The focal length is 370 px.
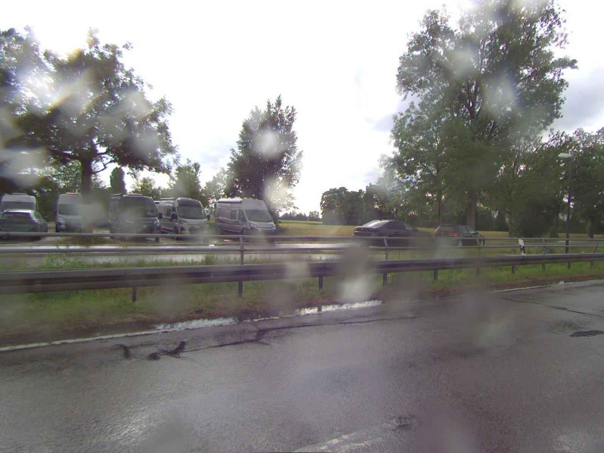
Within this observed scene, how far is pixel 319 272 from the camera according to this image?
814 cm

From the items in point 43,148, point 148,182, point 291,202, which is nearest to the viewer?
point 43,148

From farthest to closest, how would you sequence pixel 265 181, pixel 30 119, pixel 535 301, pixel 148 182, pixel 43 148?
1. pixel 148 182
2. pixel 265 181
3. pixel 43 148
4. pixel 30 119
5. pixel 535 301

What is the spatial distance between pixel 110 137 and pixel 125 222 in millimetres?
4568

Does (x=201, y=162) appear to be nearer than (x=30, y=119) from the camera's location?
No

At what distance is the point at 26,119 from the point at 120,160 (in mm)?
5283

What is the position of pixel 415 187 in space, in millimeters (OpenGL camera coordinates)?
(9836, 3274, -32478)

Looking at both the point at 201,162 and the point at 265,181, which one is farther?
the point at 201,162

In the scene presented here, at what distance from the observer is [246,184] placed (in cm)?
3579

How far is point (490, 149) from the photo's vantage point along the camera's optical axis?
129 feet

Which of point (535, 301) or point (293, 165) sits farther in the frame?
point (293, 165)

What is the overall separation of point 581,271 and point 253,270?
12515mm

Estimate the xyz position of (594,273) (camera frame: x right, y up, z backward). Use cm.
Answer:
(1081, -165, -1383)

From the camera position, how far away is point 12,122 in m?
16.0

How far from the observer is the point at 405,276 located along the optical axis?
10909mm

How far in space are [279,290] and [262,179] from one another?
86.5ft

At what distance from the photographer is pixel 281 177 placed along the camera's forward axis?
3560 cm

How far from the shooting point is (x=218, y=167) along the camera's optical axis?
45248 millimetres

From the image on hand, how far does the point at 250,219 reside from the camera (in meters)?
22.8

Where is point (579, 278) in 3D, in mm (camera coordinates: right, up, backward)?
(8726, -1578, -11748)

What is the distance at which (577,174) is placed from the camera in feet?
166

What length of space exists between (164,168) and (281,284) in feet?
47.1

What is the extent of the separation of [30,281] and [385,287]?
6.74m
